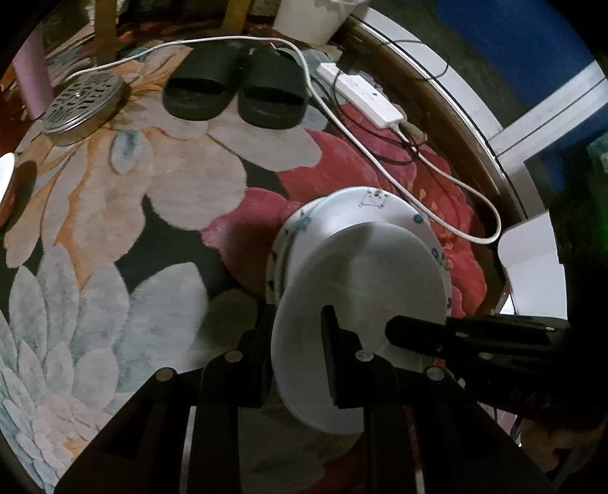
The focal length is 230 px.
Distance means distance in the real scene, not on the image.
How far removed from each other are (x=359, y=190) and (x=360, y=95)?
0.27 meters

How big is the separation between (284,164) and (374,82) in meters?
0.41

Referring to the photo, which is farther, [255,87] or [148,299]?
[255,87]

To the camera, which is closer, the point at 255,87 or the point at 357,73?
the point at 255,87

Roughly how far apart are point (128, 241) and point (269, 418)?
0.21 meters

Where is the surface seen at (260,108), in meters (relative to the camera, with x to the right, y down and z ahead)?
(-0.053, -0.178, 0.246)

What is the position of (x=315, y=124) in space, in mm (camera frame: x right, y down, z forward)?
(19, -190, 307)

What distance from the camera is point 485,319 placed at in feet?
0.39

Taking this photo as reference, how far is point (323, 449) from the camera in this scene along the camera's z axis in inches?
6.83

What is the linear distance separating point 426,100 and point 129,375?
69.4 centimetres

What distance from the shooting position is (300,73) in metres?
0.27

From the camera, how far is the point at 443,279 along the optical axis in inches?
8.73

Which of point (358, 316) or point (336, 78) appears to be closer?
point (358, 316)

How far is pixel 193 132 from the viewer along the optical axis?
0.759 ft

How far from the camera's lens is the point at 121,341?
14.7 cm

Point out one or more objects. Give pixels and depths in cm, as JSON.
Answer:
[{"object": "floral rug", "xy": [113, 228], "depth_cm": 17.1}]

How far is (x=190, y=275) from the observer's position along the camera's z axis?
0.623ft

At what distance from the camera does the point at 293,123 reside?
28.0cm
